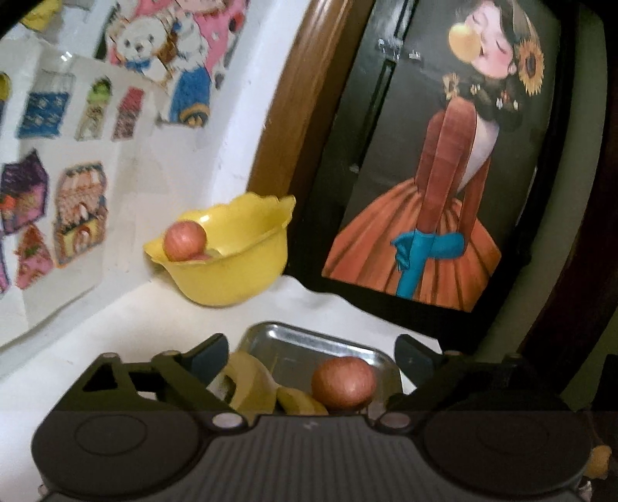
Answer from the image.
Operator: checking depth order, the point at (469, 206) or the point at (437, 125) nearer the camera? Answer in a sentence.
Robot: The point at (437, 125) is nearer.
Operator: Which object has the greater depth, the point at (183, 213) or the point at (379, 185)? Tell me briefly.
Robot: the point at (379, 185)
Operator: The point at (322, 273) is less than 1 metre from camera, true? Reply YES or NO.
Robot: YES
Operator: The point at (219, 112) — depth? [m] No need to be exact. Tell me briefly.
Robot: Somewhere near 0.41 metres.
